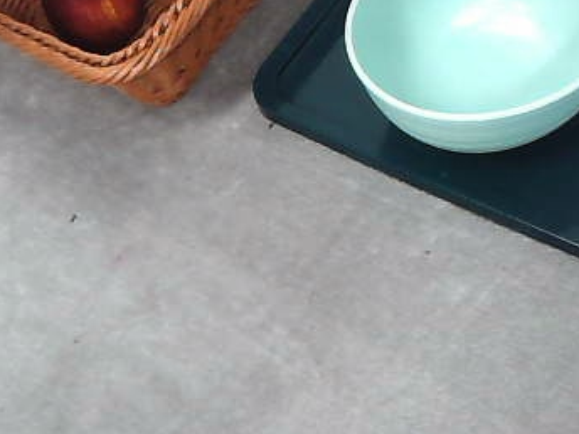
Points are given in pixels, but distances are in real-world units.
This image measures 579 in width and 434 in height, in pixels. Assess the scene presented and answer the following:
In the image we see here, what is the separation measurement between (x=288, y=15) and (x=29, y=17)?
0.18 m

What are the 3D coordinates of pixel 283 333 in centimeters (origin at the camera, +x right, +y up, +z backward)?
(-0.3, -5.4, -35.0)

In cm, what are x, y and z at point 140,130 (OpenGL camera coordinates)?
(-8.7, 5.0, -44.4)

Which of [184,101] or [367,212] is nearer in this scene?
[367,212]

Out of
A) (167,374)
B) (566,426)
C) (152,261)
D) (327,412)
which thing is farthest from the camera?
(152,261)

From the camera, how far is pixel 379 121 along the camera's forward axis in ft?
1.31

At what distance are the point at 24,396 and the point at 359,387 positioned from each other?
17.0 centimetres

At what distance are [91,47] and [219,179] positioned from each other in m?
0.12

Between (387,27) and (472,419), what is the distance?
190 millimetres

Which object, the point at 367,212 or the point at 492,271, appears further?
the point at 367,212

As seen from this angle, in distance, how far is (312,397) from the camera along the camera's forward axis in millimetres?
330

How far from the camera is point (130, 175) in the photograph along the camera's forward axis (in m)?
0.43

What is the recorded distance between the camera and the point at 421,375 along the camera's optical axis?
324 mm

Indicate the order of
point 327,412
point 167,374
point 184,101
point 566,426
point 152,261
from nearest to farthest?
point 566,426, point 327,412, point 167,374, point 152,261, point 184,101

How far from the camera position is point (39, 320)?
391mm

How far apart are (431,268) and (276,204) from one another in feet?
0.29

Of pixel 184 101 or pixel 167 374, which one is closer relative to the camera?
pixel 167 374

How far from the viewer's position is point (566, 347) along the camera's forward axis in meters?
0.32

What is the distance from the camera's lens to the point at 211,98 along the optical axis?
1.455 ft

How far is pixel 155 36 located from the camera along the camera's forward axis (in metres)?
0.39

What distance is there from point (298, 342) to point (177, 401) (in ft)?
0.21

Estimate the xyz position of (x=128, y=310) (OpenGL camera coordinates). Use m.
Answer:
(-0.082, -0.047, -0.380)

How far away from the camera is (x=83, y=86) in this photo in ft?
1.57
